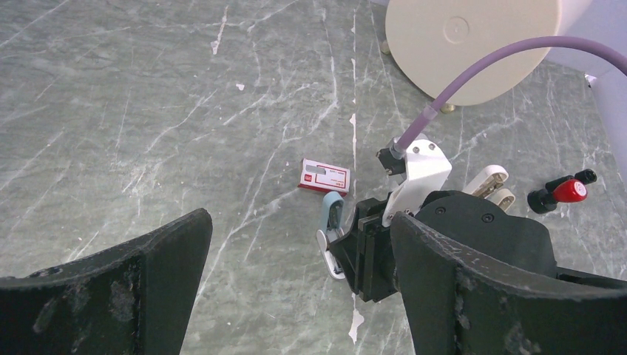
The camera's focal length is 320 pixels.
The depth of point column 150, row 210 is 36.9 cm.
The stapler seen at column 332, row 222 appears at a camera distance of 38.9 cm.
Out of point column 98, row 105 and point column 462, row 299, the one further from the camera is point column 98, row 105.
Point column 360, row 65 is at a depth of 55.2 cm.
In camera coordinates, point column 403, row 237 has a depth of 13.0 cm.
